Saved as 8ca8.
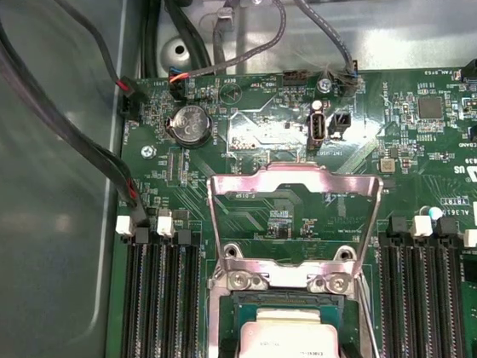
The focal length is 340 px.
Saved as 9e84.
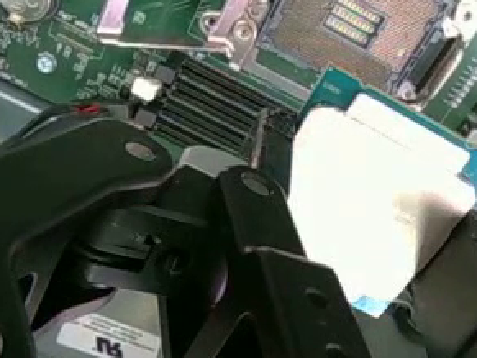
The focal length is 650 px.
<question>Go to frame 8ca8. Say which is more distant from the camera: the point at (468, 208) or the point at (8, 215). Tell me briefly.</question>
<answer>Farther: the point at (468, 208)</answer>
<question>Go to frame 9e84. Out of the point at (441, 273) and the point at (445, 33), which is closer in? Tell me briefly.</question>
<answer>Going with the point at (441, 273).</answer>
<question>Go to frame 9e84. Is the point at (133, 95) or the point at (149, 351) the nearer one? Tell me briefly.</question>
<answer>Looks like the point at (149, 351).</answer>
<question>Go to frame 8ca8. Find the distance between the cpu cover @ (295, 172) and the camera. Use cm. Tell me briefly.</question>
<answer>Depth: 11.5 cm.</answer>
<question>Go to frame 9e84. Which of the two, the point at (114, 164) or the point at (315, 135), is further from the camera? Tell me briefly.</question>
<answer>The point at (315, 135) is further away.</answer>
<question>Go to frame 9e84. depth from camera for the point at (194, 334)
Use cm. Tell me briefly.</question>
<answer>Around 10.9 cm.</answer>
